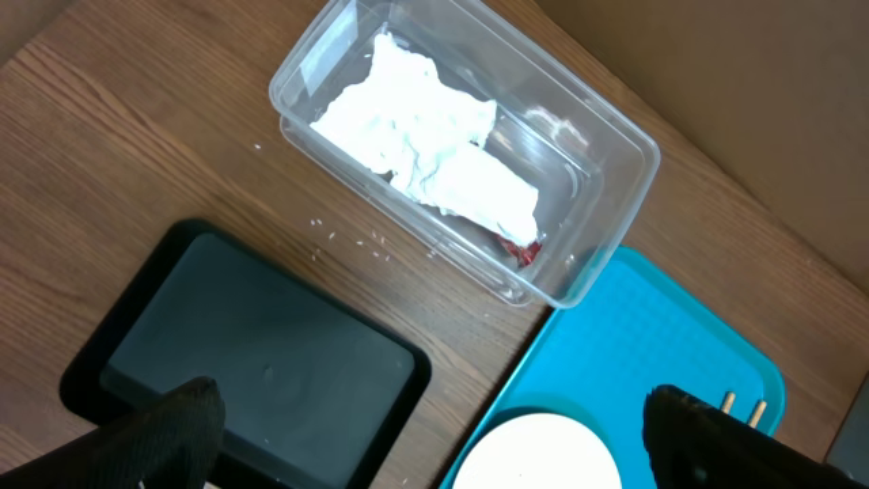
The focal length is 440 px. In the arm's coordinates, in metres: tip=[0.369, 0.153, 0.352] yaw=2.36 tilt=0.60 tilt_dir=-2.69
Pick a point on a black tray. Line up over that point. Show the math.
Black tray: pixel (215, 317)
Where the gripper would land: (356, 314)
Error right in the picture ≈ -0.132 m
Error up in the picture ≈ -0.003 m
Picture right, in the arm's axes = (cos(yaw), sin(yaw)) = (cos(2.36), sin(2.36)) = (-0.710, 0.704)
Picture up, in the arm's axes = (-sin(yaw), cos(yaw)) = (-0.704, -0.710)
Move = error right · picture right + error up · picture up = -0.132 · (-0.710, 0.704) + (-0.003) · (-0.704, -0.710) = (0.096, -0.091) m
Target = tip + move = (0.369, 0.153) + (0.096, -0.091) = (0.465, 0.062) m
Distance to move = √(0.096² + (-0.091)²) = 0.132 m
Lined up to begin with (within 0.02 m)? 0.132 ≥ 0.02, so no
